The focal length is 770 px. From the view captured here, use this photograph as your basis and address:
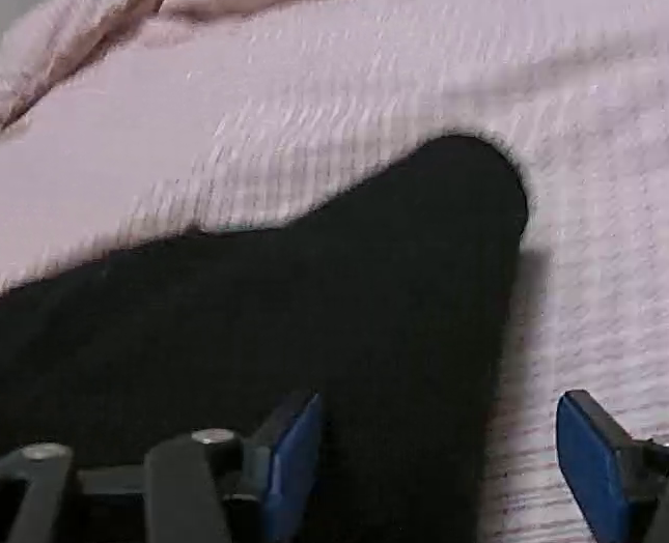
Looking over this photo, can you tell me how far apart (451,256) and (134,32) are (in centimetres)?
90.7

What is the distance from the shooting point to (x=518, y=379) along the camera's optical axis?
207 millimetres

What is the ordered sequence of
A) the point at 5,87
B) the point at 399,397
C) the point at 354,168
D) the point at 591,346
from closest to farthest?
1. the point at 399,397
2. the point at 591,346
3. the point at 354,168
4. the point at 5,87

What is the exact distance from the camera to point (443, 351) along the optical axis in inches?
6.75

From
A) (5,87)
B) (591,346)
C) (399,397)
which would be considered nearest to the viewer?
(399,397)

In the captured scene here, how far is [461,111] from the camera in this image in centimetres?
36.8

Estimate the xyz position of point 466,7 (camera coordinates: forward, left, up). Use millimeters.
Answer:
(553, -97, 200)

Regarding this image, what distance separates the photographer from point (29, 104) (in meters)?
0.98

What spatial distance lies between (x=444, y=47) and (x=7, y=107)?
2.386 ft

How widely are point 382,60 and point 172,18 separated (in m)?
0.56

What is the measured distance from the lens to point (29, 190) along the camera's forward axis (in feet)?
1.99

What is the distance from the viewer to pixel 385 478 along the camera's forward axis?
0.14 m

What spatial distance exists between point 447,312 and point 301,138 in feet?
0.82

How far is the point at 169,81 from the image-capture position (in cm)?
73.7

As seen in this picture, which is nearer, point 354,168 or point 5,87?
point 354,168

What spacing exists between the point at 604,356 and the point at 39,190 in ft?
1.65

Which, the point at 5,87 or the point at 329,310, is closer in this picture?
the point at 329,310

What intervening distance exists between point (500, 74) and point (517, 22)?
0.10 metres

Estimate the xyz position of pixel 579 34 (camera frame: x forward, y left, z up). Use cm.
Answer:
(38.5, -13.0, 12.8)

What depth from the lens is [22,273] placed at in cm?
40.6

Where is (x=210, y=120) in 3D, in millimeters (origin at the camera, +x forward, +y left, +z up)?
(540, 90, 107)

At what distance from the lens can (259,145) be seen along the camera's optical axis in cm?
43.4

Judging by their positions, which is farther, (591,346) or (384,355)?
(591,346)
